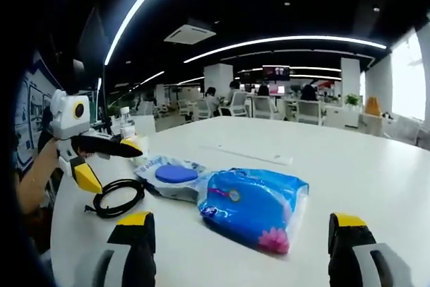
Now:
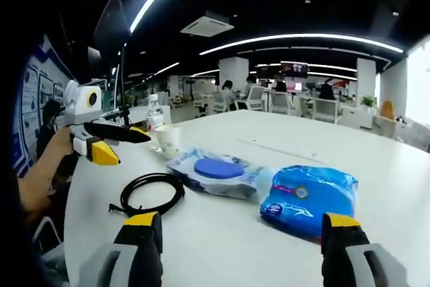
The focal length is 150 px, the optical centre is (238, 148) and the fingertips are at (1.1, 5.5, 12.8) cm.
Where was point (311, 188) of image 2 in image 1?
[243, 191]
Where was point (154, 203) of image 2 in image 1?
[117, 204]
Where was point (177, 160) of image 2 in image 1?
[143, 167]
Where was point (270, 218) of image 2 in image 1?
[208, 220]
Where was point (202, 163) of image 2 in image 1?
[162, 169]
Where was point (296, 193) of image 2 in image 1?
[230, 196]
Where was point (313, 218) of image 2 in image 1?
[244, 220]
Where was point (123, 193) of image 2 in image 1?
[96, 197]
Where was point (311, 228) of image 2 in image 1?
[244, 230]
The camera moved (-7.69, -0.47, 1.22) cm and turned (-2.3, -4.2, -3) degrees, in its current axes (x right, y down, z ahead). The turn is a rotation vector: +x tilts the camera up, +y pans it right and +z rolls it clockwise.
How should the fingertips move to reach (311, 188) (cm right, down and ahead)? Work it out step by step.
Same point in image 1: (243, 191)
Lens distortion: too large to triangulate
Estimated depth ≈ 16.8 cm
Right of the camera ≈ 9.2 cm
Down from the camera ≈ 5.0 cm
Offset = (right, down, depth) − fingertips = (9.2, 5.0, 16.8) − (1.1, 5.5, 12.8) = (8.1, -0.5, 4.0) cm
Between the fingers? no
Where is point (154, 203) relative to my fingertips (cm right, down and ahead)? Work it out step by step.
Same point in image 1: (117, 204)
Lens distortion: too large to triangulate
Estimated depth ≈ 21.8 cm
Right of the camera ≈ -14.7 cm
Down from the camera ≈ 9.5 cm
Offset = (right, down, depth) − fingertips = (-14.7, 9.5, 21.8) − (1.1, 5.5, 12.8) = (-15.8, 4.0, 9.0) cm
Between the fingers? no
